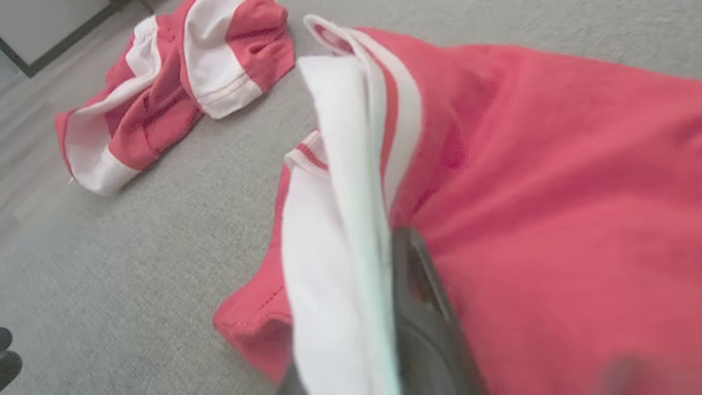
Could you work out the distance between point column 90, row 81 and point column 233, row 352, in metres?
about 1.797 m
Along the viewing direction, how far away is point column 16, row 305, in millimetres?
about 316 mm
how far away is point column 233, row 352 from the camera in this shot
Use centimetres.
about 20.0 cm
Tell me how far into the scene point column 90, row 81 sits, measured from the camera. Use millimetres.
about 1709 mm
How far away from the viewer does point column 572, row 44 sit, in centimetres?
about 22.7 cm
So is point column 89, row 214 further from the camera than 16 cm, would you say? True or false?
true
